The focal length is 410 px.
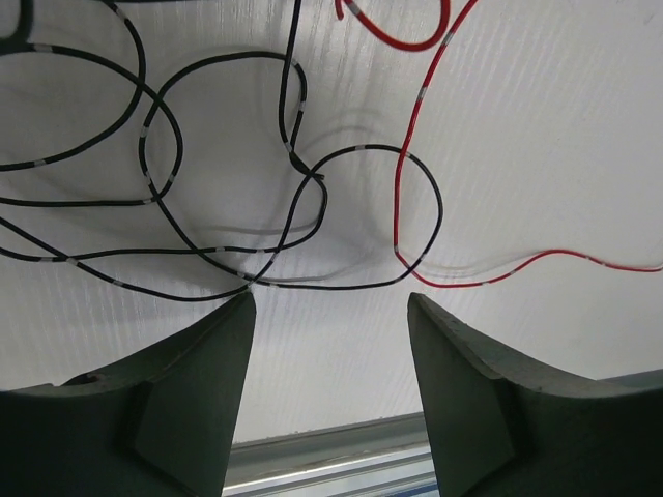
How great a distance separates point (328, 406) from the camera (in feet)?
0.682

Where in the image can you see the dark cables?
(166, 124)

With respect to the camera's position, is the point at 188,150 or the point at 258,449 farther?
the point at 258,449

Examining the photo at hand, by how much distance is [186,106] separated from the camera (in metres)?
0.107

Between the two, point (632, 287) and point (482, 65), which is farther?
point (632, 287)

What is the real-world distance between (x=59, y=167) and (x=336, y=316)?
0.109 m

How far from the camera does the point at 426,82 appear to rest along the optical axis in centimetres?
12.3

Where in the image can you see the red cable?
(412, 124)

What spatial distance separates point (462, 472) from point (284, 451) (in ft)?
0.515

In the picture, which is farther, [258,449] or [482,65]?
[258,449]

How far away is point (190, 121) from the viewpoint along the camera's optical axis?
0.109 meters

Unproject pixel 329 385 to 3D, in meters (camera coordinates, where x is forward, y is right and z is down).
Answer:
(0.198, -0.002, 0.064)

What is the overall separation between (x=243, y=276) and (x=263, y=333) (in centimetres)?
3.1

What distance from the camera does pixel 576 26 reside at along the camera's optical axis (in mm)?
127

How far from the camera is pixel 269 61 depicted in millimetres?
106

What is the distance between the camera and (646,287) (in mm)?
237

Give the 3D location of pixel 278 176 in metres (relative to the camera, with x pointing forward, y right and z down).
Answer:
(0.126, -0.017, -0.024)

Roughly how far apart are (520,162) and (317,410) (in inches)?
5.89

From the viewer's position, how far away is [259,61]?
106 millimetres
